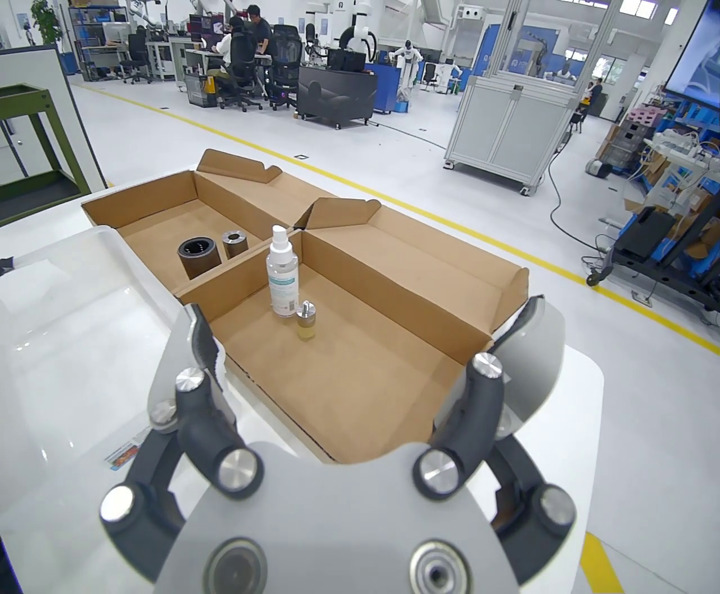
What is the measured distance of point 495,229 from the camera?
197.8cm

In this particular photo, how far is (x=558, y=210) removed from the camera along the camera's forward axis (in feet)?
7.845

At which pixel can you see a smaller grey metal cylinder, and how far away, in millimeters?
(234,243), 431 millimeters

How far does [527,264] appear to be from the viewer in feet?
5.507

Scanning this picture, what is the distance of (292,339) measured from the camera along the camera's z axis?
37.3cm

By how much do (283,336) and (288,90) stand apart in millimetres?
5042

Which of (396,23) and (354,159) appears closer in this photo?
(354,159)

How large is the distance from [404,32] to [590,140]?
14.358 ft

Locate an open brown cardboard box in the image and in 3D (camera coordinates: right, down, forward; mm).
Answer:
[450, 316], at (130, 39, 345)

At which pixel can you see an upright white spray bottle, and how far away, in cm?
[282, 275], 34.4 cm

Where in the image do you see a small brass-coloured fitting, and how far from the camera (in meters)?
(306, 323), 0.356 meters

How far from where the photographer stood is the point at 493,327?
328 millimetres

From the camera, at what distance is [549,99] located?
2200 mm

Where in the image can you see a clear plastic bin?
(84, 316)

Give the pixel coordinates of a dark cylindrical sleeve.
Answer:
(199, 257)

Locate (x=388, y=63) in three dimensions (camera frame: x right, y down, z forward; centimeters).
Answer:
(68.3, -383.3, 444.2)

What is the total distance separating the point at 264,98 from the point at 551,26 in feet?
13.184

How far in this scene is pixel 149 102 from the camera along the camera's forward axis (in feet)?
12.443

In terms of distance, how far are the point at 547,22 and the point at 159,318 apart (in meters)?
3.959

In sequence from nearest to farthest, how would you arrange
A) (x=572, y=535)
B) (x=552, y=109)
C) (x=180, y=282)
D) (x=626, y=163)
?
1. (x=572, y=535)
2. (x=180, y=282)
3. (x=552, y=109)
4. (x=626, y=163)

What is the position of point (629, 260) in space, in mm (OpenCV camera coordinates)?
(1711, -158, 1504)

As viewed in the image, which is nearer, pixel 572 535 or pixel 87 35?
pixel 572 535

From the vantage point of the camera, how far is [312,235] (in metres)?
0.439
